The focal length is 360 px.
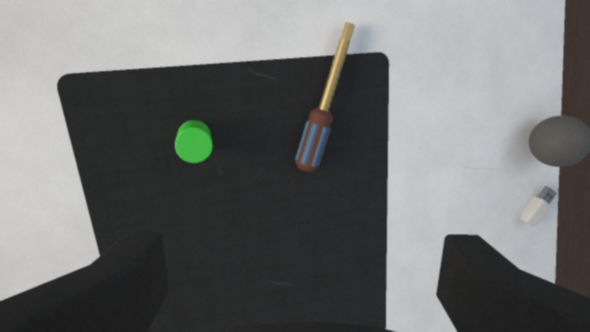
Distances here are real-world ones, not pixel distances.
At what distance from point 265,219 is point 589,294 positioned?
196.6cm

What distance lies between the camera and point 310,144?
9.09 inches

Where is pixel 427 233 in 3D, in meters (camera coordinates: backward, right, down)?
(-0.295, 0.109, 0.056)

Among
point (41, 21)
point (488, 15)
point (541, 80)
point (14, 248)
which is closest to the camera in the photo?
point (41, 21)

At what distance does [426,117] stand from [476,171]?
6.9 centimetres

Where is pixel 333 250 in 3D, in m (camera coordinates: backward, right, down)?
(-0.276, 0.030, 0.065)

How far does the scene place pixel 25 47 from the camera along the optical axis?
7.54 inches

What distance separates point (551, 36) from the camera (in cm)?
27.4

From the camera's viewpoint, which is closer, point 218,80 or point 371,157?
point 218,80

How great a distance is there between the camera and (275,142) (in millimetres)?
241

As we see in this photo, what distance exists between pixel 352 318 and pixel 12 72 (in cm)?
28.8

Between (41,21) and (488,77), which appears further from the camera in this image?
(488,77)

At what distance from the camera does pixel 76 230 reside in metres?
0.22

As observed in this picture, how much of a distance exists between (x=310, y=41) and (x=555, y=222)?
28.4cm

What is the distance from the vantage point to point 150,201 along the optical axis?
0.755 feet

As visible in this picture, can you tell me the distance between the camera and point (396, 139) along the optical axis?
264 millimetres

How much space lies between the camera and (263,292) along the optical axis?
0.27 m

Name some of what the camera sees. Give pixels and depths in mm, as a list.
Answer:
- ball [560, 141]: 262 mm
- screwdriver [320, 114]: 228 mm
- cylinder [194, 141]: 198 mm
- USB stick [537, 207]: 305 mm
